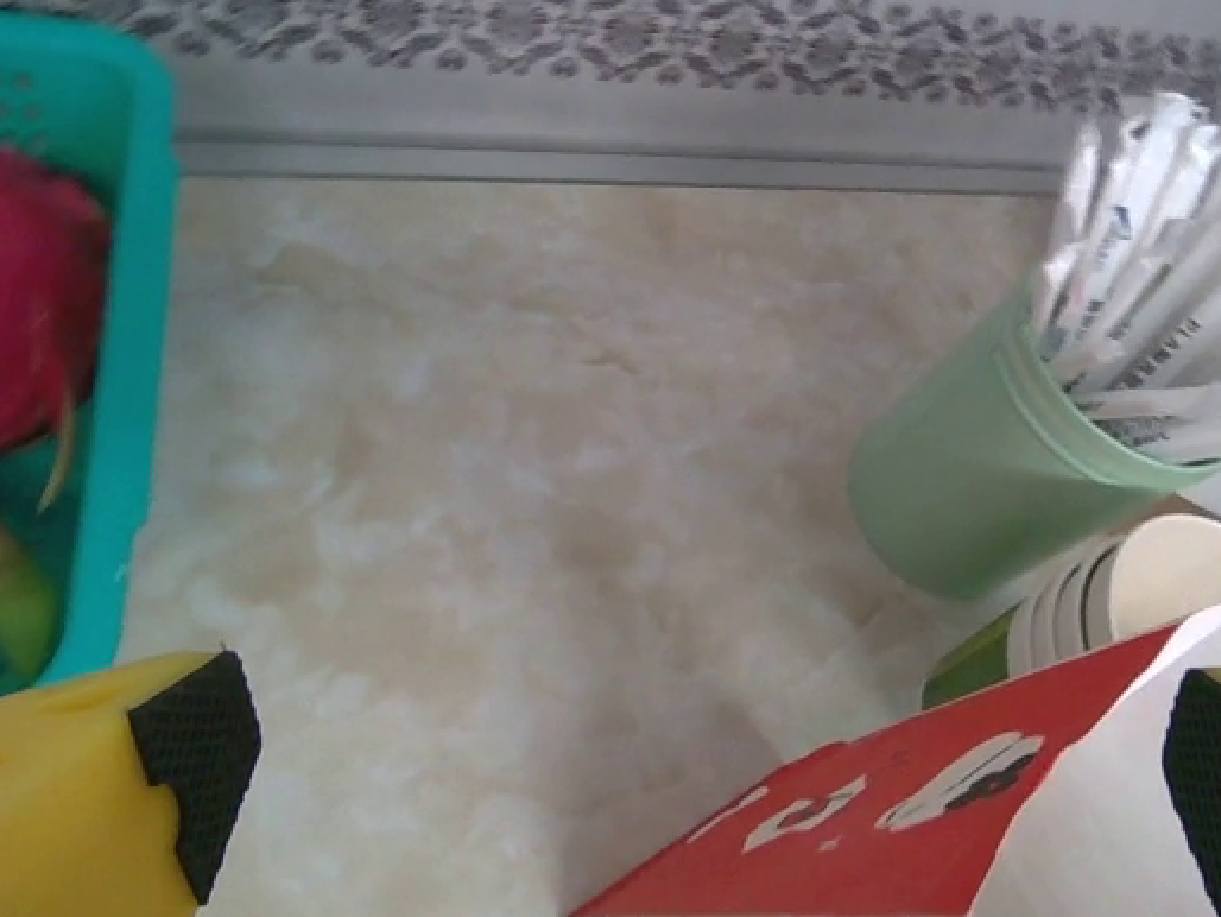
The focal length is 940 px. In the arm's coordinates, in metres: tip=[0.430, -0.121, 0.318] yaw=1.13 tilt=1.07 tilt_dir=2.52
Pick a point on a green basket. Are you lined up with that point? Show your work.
Green basket: pixel (62, 91)
Spot straight below the gripper: (436, 904)
Offset right in the image: about -0.190 m
Offset up in the image: about 0.258 m
Image right, in the arm's axes = (cos(yaw), sin(yaw)) = (cos(1.13), sin(1.13)) = (0.427, 0.904)
Image up, in the arm's axes = (-sin(yaw), cos(yaw)) = (-0.904, 0.427)
Move = offset right * image right + offset up * image up = -0.190 * (0.427, 0.904) + 0.258 * (-0.904, 0.427) = (-0.314, -0.062) m
Target = tip + move = (0.430, -0.121) + (-0.314, -0.062) = (0.116, -0.183) m
Distance to move = sqrt((-0.314)^2 + (-0.062)^2) = 0.320 m
Lined up (within 0.02 m)? 0.320 >= 0.02, so no
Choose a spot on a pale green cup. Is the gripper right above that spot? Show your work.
Pale green cup: pixel (987, 471)
Spot straight below the gripper: (436, 904)
Offset right in the image: about 0.184 m
Offset up in the image: about 0.152 m
Image right, in the arm's axes = (cos(yaw), sin(yaw)) = (cos(1.13), sin(1.13)) = (0.427, 0.904)
Image up, in the arm's axes = (-sin(yaw), cos(yaw)) = (-0.904, 0.427)
Move = offset right * image right + offset up * image up = 0.184 * (0.427, 0.904) + 0.152 * (-0.904, 0.427) = (-0.059, 0.231) m
Target = tip + move = (0.430, -0.121) + (-0.059, 0.231) = (0.371, 0.110) m
Distance to move = sqrt((-0.059)^2 + 0.231^2) = 0.238 m
Lined up (within 0.02 m)? 0.238 >= 0.02, so no
